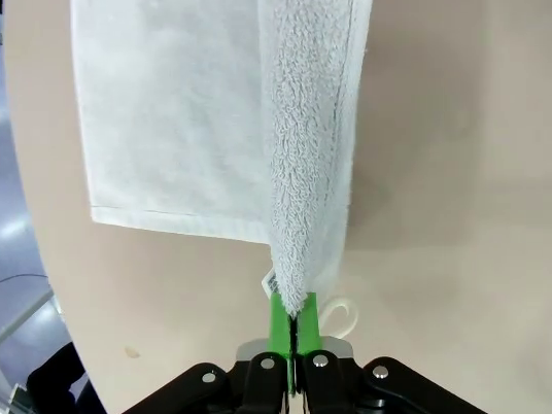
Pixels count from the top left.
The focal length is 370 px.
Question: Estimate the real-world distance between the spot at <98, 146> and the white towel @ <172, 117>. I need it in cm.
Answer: 7.8

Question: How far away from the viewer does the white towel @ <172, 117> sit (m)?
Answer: 0.257

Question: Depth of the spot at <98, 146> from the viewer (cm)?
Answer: 28.3

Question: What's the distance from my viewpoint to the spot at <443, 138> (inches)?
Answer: 8.5

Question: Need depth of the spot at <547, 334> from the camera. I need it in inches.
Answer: 9.6

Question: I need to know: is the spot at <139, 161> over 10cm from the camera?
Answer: Yes

